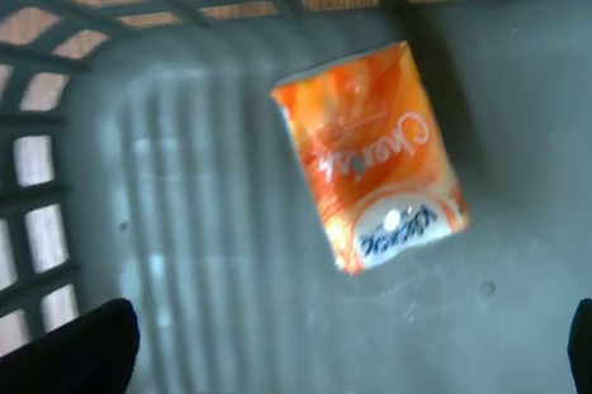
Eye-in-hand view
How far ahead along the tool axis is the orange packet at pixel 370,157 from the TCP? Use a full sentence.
Measured along the approach axis, the fingertips are short of the orange packet at pixel 370,157 by 6.2 centimeters.
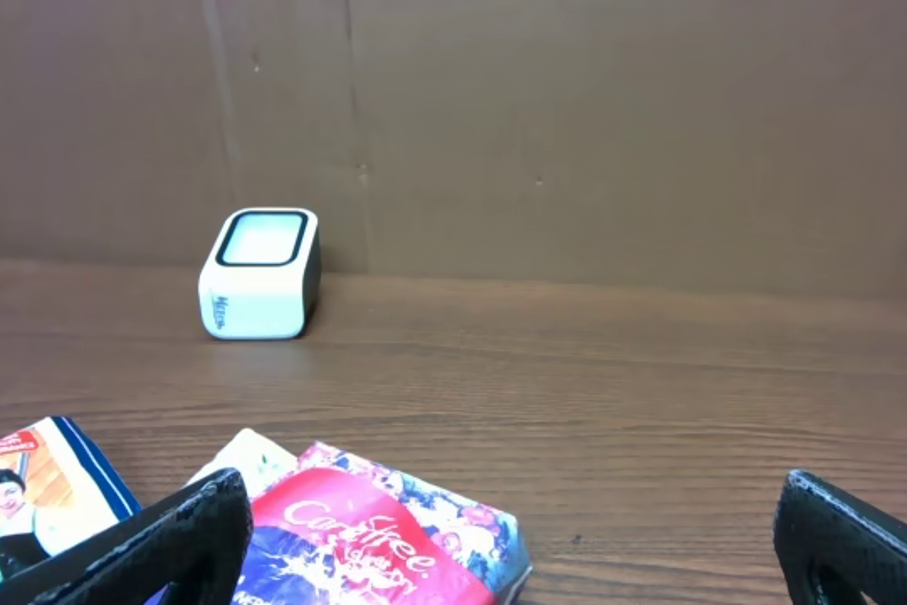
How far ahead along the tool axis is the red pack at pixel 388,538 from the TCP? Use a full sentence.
Measured along the approach axis, the fingertips are short of the red pack at pixel 388,538 by 9.5 centimeters.
